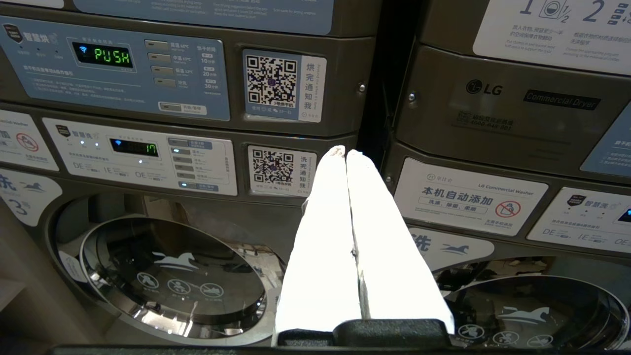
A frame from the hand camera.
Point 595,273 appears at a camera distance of 52.0 cm.
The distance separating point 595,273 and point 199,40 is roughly 68.2 cm.
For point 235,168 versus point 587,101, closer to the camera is point 587,101.
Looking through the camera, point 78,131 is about 45.9 cm away.
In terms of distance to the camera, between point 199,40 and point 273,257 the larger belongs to point 273,257.
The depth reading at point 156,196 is 52.5 cm.
